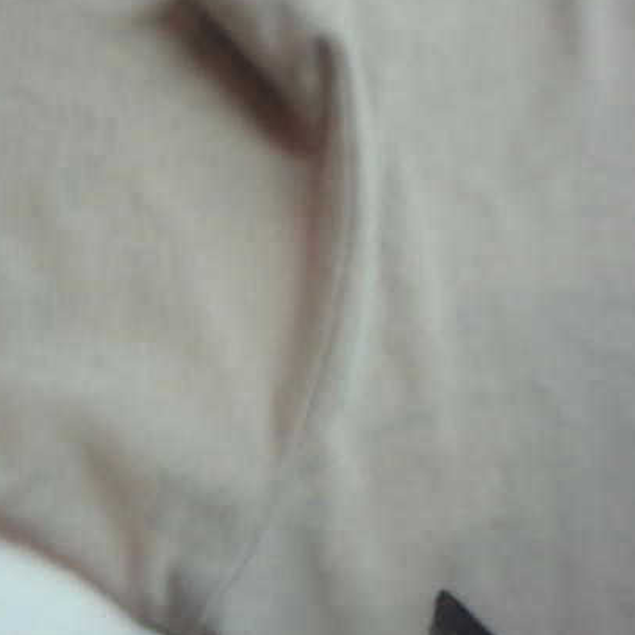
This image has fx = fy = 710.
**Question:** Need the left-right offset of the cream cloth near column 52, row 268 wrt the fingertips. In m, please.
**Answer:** Seen from the wrist camera, the cream cloth near column 52, row 268 is offset from the fingertips by 0.042 metres to the left.

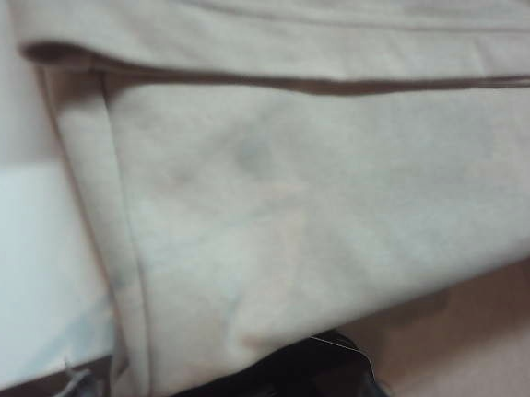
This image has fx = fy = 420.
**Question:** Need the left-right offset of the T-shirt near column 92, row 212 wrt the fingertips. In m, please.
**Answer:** Seen from the wrist camera, the T-shirt near column 92, row 212 is offset from the fingertips by 0.042 metres to the left.

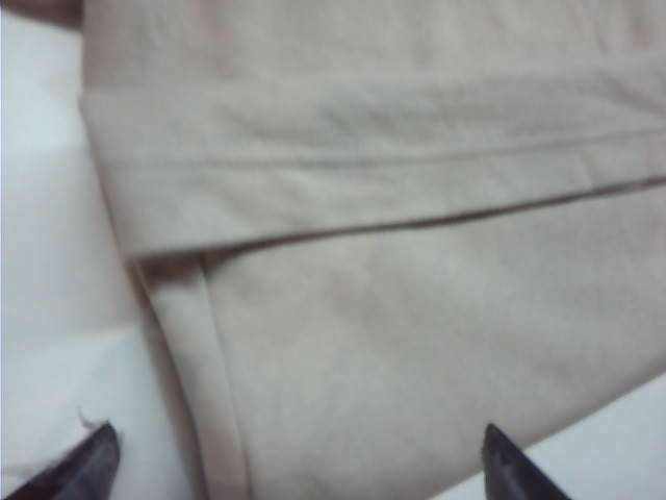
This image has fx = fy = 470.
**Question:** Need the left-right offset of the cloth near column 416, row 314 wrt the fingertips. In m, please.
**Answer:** Seen from the wrist camera, the cloth near column 416, row 314 is offset from the fingertips by 0.034 metres to the right.

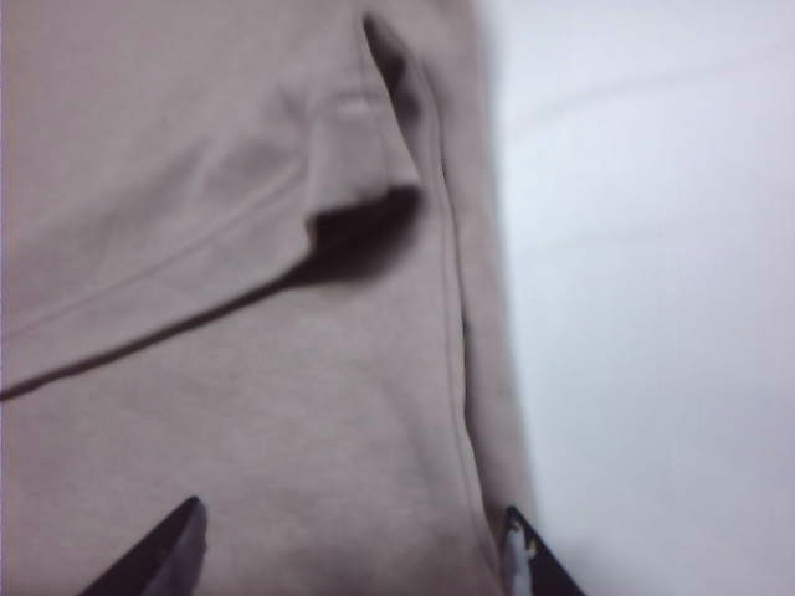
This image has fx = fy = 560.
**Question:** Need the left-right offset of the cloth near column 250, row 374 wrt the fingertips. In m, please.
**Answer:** Seen from the wrist camera, the cloth near column 250, row 374 is offset from the fingertips by 0.036 metres to the left.

